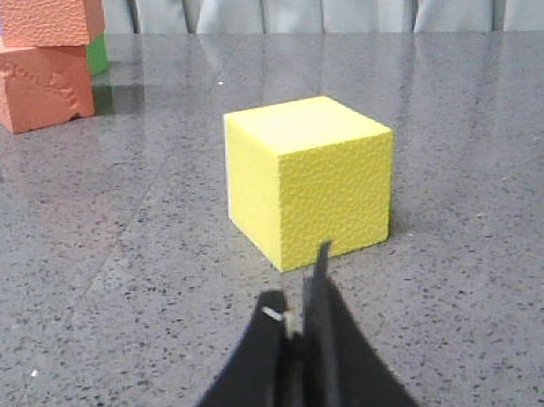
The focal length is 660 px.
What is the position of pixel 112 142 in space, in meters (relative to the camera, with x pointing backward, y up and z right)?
(-0.465, 0.043, -0.111)

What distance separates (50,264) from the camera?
32.5 centimetres

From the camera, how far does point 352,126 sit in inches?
12.26

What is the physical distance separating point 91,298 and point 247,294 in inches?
2.71

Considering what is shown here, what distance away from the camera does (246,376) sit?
0.086 meters

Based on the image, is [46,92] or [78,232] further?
[46,92]

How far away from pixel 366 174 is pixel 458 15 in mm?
494

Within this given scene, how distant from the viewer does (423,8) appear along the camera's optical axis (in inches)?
28.71

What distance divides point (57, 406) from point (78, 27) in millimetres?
304

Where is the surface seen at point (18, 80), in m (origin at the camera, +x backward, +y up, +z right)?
(-0.471, 0.087, -0.179)

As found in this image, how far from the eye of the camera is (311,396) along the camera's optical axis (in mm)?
96

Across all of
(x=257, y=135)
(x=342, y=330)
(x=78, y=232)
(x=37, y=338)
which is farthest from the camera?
(x=78, y=232)

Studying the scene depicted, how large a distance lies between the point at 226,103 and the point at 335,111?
21.9cm

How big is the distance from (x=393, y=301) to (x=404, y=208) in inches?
3.43

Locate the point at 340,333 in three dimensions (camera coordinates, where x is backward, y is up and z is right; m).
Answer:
(-0.096, -0.018, 0.010)

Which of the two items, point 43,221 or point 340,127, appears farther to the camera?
point 43,221

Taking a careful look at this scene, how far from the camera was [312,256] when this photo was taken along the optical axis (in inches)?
12.35

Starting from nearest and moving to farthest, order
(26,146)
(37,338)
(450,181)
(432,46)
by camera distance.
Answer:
(37,338)
(450,181)
(26,146)
(432,46)

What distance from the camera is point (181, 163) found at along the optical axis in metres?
0.428

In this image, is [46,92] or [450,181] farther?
[46,92]

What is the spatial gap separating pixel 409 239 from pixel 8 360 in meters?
0.188

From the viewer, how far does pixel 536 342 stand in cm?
26.0

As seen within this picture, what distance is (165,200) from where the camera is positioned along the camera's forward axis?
38.1 centimetres
